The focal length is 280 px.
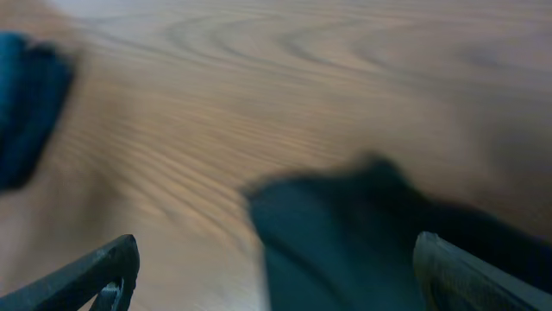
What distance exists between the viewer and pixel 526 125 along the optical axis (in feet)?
0.74

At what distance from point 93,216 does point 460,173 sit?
373 mm

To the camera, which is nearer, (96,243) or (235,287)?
(235,287)

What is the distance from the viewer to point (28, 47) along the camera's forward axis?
40.0cm

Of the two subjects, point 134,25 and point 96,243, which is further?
point 134,25

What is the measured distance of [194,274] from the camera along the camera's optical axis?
9.96 inches

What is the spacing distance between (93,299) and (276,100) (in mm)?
259

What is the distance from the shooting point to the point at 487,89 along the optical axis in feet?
0.81

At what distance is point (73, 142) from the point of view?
0.39 m

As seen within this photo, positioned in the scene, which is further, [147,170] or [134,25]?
[134,25]

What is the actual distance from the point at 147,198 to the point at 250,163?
4.84 inches

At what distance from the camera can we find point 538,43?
0.25 m

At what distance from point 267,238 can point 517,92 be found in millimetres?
251

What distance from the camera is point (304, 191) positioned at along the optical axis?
0.844ft

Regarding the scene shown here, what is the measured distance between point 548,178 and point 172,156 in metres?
0.34

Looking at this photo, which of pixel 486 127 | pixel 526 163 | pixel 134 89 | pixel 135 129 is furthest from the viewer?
pixel 134 89

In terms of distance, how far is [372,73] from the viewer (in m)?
0.29

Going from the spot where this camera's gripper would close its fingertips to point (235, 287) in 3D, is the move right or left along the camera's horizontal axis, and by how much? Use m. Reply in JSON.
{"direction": "left", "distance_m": 0.032}

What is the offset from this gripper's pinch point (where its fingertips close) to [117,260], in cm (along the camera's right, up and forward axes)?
(-4.7, 0.3, -1.1)

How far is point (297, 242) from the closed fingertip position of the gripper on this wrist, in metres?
0.15

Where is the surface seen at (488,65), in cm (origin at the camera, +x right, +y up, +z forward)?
(20.0, 8.2, 25.7)

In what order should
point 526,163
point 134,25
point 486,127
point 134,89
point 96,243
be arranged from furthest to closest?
point 134,25 → point 134,89 → point 96,243 → point 486,127 → point 526,163

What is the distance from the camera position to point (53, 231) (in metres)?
0.33

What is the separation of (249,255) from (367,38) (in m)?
0.26

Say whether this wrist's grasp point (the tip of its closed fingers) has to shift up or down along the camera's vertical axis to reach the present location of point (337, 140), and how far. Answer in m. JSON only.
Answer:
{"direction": "up", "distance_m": 0.048}

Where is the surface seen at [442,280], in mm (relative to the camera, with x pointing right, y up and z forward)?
(49, -37, 81)

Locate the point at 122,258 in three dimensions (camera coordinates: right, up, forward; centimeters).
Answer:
(-4.7, -3.3, 8.7)
